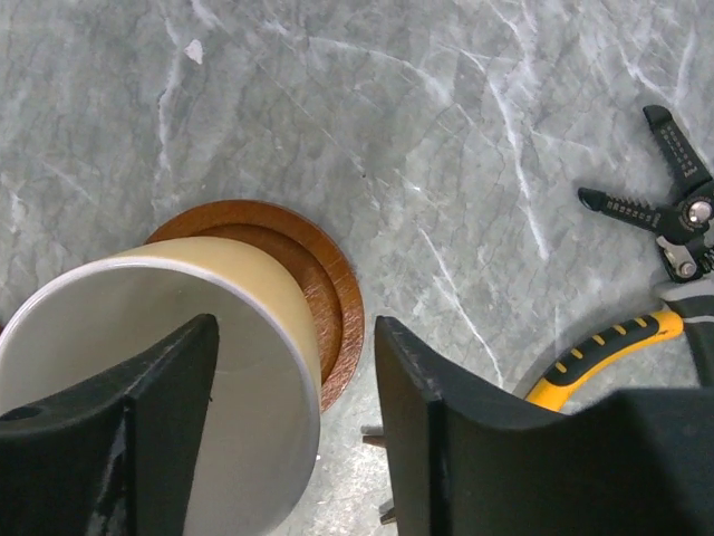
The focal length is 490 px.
After going 10 centimeters forward, am I still short of the coaster @ (259, 223)?
no
The gripper needs to line up with the coaster @ (259, 223); what side-to-side move does that take in centimeters? Tell me briefly.
The side-to-side move that centers the gripper on the coaster @ (259, 223) is 1.8 centimeters left.
